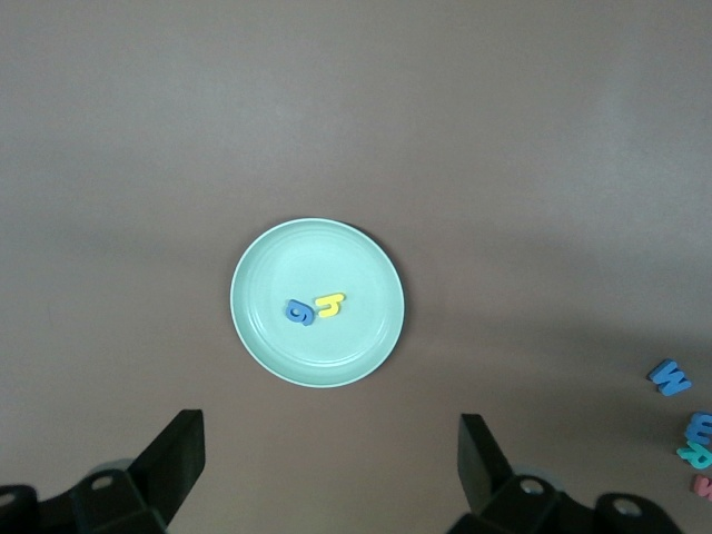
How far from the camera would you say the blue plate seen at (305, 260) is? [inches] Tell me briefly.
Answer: I'd estimate 19.6 inches.
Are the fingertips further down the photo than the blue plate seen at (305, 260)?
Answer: Yes.
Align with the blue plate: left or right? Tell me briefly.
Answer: Left for the blue plate.
